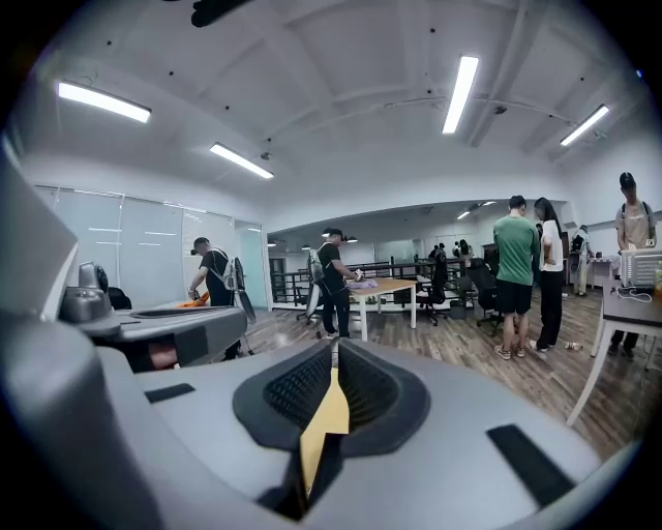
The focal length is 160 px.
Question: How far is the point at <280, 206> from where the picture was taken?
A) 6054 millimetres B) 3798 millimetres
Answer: B)

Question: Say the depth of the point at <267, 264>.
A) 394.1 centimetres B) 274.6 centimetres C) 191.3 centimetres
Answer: A)

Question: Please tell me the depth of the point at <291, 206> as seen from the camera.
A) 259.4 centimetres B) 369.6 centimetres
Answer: B)

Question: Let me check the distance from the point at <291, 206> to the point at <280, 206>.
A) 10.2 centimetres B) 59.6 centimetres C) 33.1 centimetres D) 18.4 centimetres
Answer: C)

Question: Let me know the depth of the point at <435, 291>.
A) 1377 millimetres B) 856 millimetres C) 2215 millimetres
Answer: C)

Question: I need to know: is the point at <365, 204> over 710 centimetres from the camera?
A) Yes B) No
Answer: B)

